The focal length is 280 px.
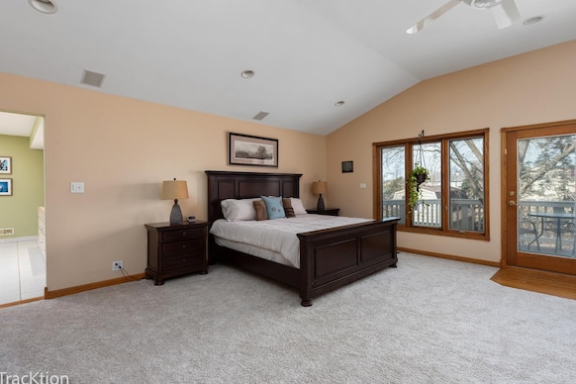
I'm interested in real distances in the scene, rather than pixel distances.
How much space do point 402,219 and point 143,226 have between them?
4351mm

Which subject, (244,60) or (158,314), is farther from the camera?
(244,60)

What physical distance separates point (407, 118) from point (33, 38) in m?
5.12

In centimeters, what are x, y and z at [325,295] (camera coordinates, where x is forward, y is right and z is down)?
(323, 43, 116)

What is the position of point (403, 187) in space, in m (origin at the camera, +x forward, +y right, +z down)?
(5.30, 2.19, -0.09)

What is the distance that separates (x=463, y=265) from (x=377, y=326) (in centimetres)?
256

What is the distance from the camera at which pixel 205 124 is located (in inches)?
179

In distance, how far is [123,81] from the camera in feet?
11.4

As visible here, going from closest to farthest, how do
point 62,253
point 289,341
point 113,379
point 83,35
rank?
point 113,379 → point 289,341 → point 83,35 → point 62,253

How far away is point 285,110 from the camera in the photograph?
4945 mm

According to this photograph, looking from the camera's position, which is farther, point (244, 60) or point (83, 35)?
point (244, 60)

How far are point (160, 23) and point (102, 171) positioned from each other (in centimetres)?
192

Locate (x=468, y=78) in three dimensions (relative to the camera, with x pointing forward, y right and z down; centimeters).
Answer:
(432, 285, -178)

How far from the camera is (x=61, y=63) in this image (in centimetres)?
305

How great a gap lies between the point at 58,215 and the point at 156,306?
158 cm

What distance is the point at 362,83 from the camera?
180 inches

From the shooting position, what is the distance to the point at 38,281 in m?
3.87

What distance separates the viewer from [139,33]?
285 cm

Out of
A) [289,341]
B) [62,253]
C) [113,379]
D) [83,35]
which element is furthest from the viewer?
[62,253]

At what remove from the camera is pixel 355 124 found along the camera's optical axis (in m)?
5.86

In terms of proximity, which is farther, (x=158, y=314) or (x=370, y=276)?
(x=370, y=276)

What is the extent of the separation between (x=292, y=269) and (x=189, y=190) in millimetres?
2148

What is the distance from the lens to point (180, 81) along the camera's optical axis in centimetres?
371
